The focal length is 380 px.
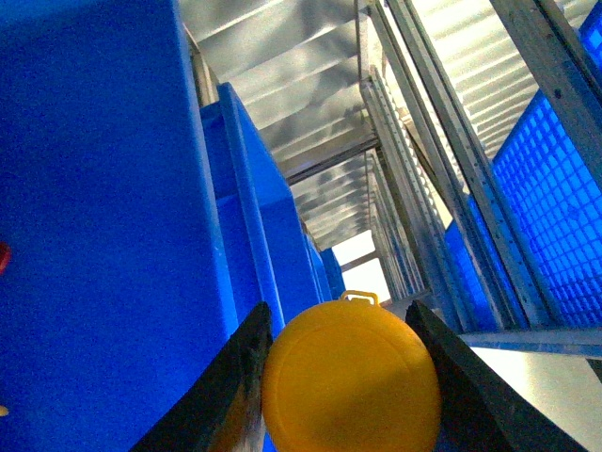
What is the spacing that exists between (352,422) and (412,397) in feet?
0.043

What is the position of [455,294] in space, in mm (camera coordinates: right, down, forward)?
(429, 177, 1031)

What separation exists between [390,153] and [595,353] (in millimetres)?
939

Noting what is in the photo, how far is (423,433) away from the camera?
73mm

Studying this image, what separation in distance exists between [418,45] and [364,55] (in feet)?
1.554

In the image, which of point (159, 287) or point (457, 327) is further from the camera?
point (457, 327)

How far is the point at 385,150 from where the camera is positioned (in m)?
1.278

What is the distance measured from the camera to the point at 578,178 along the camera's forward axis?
1.517ft

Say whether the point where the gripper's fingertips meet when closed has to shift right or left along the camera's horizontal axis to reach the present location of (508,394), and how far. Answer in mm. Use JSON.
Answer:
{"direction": "right", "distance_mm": 28}

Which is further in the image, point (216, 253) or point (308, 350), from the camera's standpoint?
point (216, 253)

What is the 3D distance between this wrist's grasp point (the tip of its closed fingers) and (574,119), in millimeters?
406

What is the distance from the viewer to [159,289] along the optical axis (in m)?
0.236

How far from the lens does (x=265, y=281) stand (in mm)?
367

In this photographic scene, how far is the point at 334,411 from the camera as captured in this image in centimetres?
7.6

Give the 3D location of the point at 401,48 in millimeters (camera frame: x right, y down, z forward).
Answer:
(259, -464, 954)

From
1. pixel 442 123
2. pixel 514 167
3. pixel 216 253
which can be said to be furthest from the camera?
pixel 442 123

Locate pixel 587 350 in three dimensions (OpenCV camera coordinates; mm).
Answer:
(329, 138, 425)

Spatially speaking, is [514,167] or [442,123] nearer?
[514,167]

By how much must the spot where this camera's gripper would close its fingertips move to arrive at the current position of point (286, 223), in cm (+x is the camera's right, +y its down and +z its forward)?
(-3.6, -3.4, 65.8)

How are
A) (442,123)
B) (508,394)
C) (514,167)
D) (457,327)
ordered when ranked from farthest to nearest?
(457,327) > (442,123) > (514,167) > (508,394)

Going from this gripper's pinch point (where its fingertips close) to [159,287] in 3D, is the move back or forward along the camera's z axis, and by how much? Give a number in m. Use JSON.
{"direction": "forward", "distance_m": 0.135}

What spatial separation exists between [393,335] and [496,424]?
2.3 centimetres

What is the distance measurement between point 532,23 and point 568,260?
0.327 metres

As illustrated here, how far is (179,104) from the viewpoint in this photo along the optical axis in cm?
28.6

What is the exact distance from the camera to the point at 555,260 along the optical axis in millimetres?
572

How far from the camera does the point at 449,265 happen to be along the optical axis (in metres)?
1.059

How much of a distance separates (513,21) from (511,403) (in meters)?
0.501
